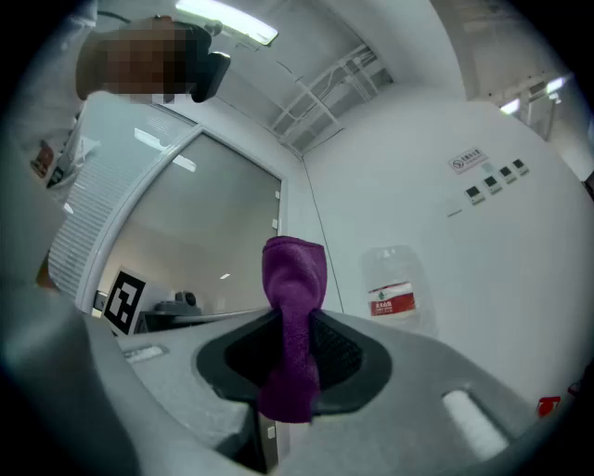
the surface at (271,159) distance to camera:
140.9 centimeters
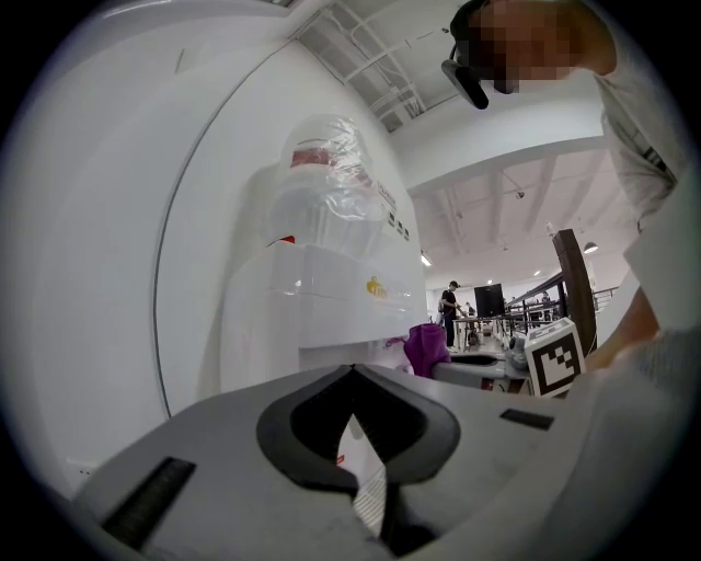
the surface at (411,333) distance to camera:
23.4 centimeters
